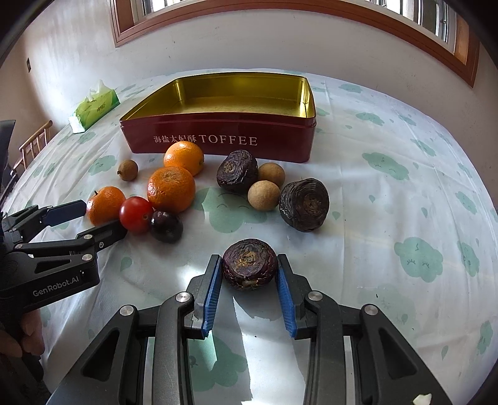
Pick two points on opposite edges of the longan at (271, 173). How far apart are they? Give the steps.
Actual size ≈ 2.4 cm
Edges: (258, 169), (285, 178)
Size in the image = √((285 − 258)² + (178 − 169)²) = 28 px
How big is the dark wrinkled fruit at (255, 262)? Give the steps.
Actual size ≈ 3.2 cm
Edges: (223, 264), (277, 261)
Size in the image = √((277 − 223)² + (264 − 261)²) = 54 px
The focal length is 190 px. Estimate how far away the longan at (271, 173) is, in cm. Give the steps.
Distance = focal length × actual size ÷ size in the image = 190 × 2.4 ÷ 28 = 16.3 cm
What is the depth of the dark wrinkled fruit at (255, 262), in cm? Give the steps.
Distance = focal length × actual size ÷ size in the image = 190 × 3.2 ÷ 54 = 11.3 cm
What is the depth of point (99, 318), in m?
0.101
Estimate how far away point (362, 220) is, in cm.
14.6
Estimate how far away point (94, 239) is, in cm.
10.3
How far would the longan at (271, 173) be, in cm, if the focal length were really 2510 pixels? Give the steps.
Distance = focal length × actual size ÷ size in the image = 2510 × 2.4 ÷ 28 = 215.1 cm
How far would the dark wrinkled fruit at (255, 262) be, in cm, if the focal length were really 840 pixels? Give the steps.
Distance = focal length × actual size ÷ size in the image = 840 × 3.2 ÷ 54 = 49.8 cm
